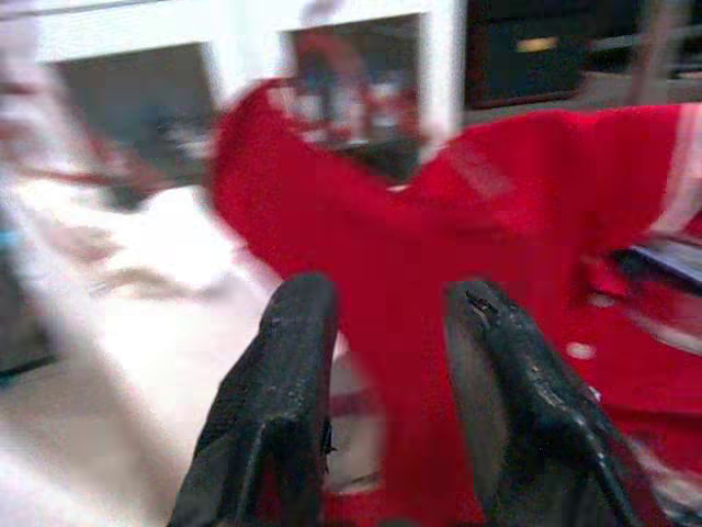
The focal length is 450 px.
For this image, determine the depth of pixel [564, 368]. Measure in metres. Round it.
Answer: 0.06 metres
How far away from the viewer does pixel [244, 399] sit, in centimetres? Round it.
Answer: 6 centimetres
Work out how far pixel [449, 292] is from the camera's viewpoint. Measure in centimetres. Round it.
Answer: 9 centimetres
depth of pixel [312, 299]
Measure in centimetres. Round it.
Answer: 8 centimetres
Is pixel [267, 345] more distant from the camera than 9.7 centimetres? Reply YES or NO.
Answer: NO
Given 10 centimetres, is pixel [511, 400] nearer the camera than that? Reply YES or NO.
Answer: YES
